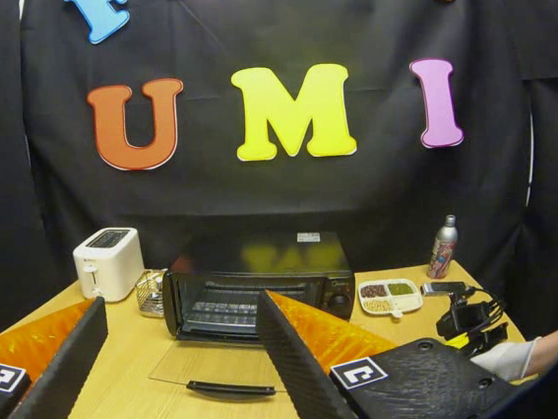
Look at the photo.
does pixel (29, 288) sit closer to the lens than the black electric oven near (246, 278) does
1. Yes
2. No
2
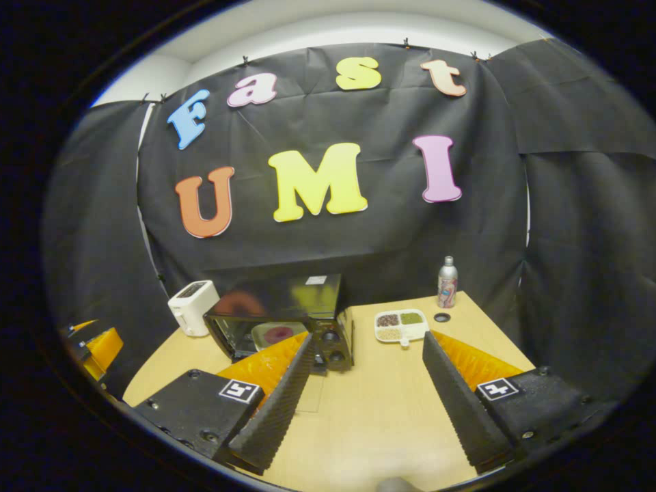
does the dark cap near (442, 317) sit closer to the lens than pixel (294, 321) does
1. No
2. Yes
1
